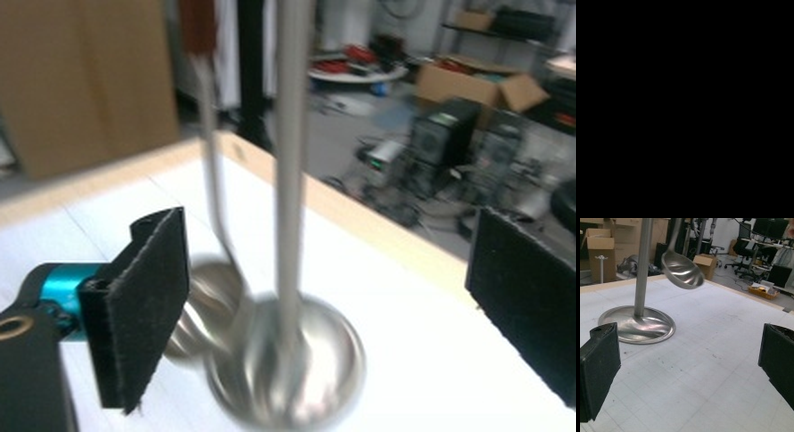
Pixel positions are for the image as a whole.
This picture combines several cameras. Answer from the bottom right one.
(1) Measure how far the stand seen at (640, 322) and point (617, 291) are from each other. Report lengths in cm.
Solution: about 18.4 centimeters
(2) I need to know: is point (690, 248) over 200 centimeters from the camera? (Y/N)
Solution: Y
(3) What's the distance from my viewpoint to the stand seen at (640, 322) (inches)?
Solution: about 14.2 inches
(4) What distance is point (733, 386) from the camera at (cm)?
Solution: about 27.9 centimeters
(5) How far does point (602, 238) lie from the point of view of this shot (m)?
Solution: about 1.912 meters
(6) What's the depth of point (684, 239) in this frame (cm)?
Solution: about 361.1 centimeters
